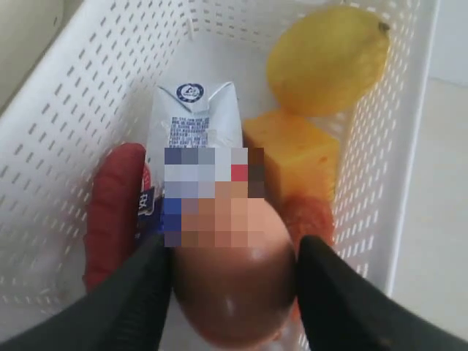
how much to move the arm left or right and up or down so it lines up with the lemon
(in cm) A rough figure will do. Format: JSON Use signs: + is left and up.
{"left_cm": -5, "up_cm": 6}

How far left/right must the TCP travel to sit in line with the sausage located at (112,208), in cm? A rough figure will do. Format: JSON Count left as positive.
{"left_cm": 6}

Along the line the hand is pointing, how far ahead of the fingertips does the lemon lie, in cm? A rough figure will do. Format: JSON
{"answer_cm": 9}

remaining TCP advance to the sausage located at (112,208), in cm? A rough figure will do. Format: JSON
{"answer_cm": 6}

